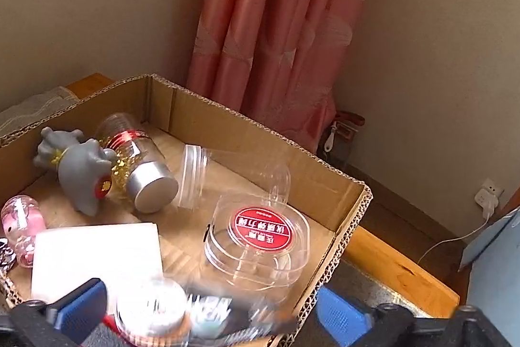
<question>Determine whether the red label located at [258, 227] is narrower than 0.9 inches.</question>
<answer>Nope.</answer>
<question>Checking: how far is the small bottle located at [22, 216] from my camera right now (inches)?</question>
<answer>9.3 inches.</answer>
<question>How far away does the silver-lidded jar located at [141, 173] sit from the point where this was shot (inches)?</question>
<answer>10.7 inches.</answer>
